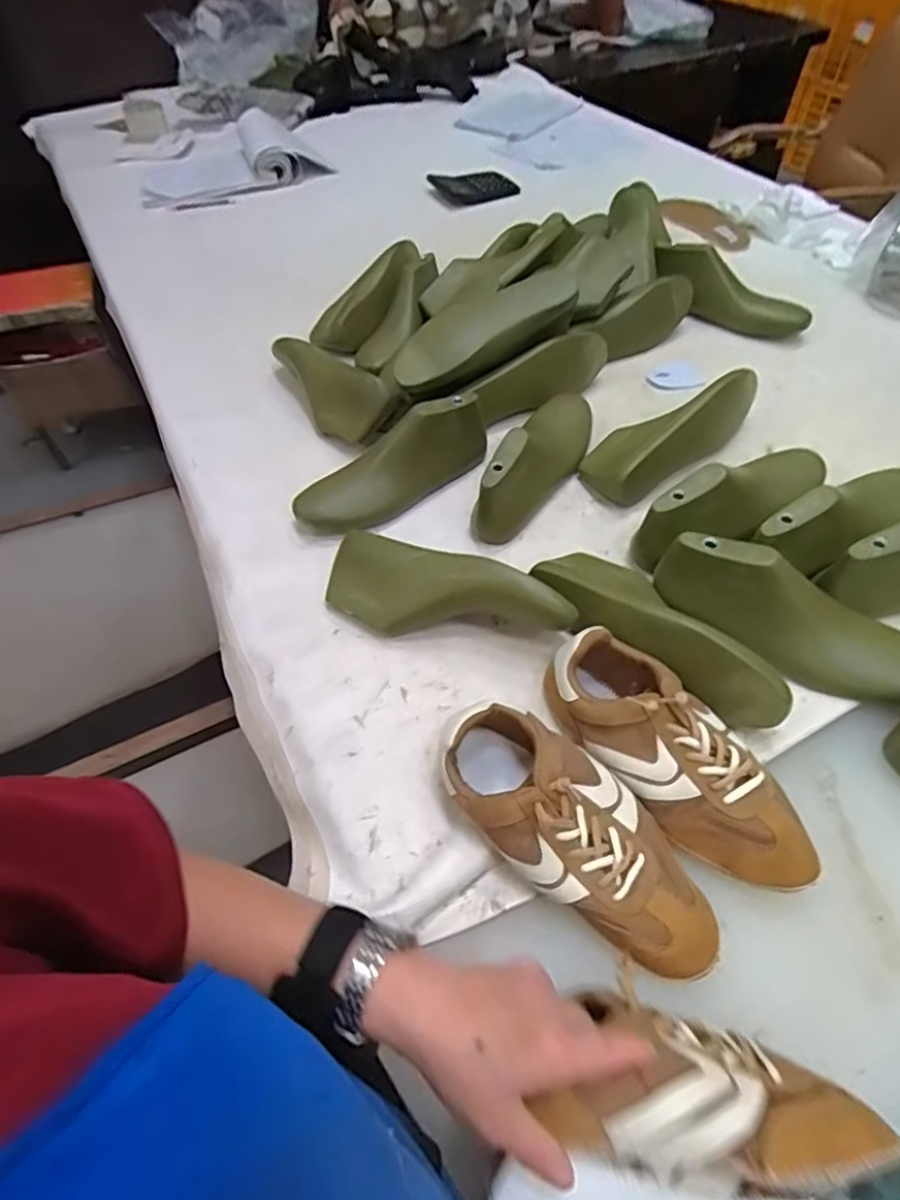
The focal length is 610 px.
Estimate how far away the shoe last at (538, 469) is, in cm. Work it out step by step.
Endpoints: (588, 403), (471, 531)
True size ≈ 20.9 cm
Size in pixels = √((588 − 471)² + (531 − 403)²) = 173 px
Distance = focal length × true size / size in pixels = 610 × 20.9 / 173 = 73.7 cm
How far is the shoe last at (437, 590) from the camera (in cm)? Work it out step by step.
Endpoints: (329, 573), (573, 625)
True size ≈ 25.2 cm
Size in pixels = √((573 − 329)² + (625 − 573)²) = 249 px
Distance = focal length × true size / size in pixels = 610 × 25.2 / 249 = 61.7 cm
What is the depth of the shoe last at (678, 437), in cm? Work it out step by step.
Endpoints: (586, 489), (757, 381)
True size ≈ 25.3 cm
Size in pixels = √((757 − 586)² + (489 − 381)²) = 202 px
Distance = focal length × true size / size in pixels = 610 × 25.3 / 202 = 76.4 cm
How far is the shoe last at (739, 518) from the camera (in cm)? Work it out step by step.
Endpoints: (633, 536), (825, 467)
True size ≈ 22.9 cm
Size in pixels = √((825 − 633)² + (536 − 467)²) = 204 px
Distance = focal length × true size / size in pixels = 610 × 22.9 / 204 = 68.5 cm
